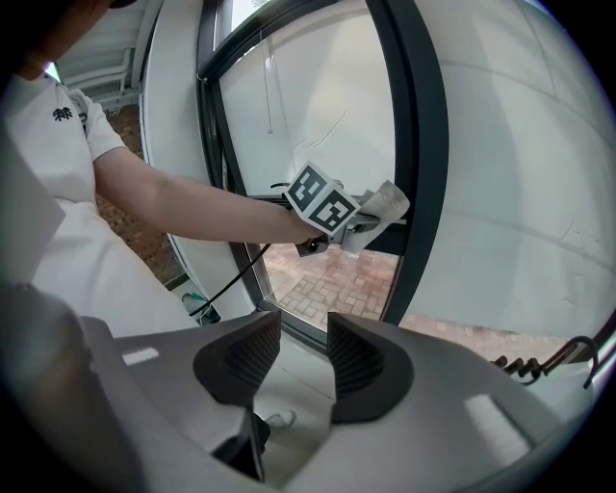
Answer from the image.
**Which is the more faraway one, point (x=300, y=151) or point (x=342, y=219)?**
point (x=300, y=151)

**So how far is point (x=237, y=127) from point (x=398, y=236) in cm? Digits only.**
81.4

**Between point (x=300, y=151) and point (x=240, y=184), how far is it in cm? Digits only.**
42.0

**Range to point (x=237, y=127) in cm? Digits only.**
55.5

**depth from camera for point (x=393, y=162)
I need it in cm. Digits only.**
34.1

